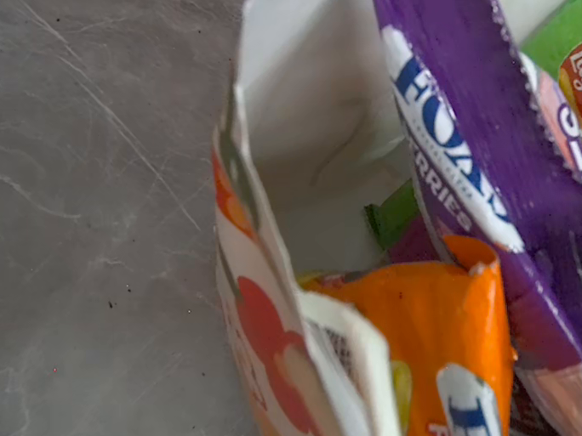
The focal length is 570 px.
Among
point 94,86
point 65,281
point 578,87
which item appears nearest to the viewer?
point 578,87

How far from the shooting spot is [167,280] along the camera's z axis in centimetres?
35.5

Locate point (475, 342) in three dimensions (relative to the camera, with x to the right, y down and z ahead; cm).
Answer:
(3.2, 2.0, 9.7)

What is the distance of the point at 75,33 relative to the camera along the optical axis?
407 millimetres

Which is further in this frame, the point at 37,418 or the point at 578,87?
the point at 37,418

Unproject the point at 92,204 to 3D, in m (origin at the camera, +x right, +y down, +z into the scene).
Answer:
(-0.112, -0.010, 0.369)

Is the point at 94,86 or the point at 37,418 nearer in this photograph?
the point at 37,418

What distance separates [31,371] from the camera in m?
0.338

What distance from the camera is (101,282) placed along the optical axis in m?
0.354

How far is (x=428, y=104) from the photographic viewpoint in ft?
0.346

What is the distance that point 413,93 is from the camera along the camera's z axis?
0.106 m

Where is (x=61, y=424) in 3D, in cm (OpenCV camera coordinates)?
(-11.1, 9.6, 33.0)

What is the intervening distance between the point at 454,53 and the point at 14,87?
352 mm

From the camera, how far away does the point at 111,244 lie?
361mm

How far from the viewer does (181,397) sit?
1.100ft

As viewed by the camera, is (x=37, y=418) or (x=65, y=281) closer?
(x=37, y=418)

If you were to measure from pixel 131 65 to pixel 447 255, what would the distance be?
33.4cm

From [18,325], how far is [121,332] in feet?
0.167

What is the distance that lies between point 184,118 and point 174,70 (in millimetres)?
34

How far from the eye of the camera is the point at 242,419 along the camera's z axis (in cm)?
33.2

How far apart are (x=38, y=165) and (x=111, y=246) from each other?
0.213 ft

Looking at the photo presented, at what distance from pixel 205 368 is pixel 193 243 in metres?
0.068

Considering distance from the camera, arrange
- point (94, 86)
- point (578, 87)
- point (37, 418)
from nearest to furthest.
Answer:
point (578, 87) → point (37, 418) → point (94, 86)
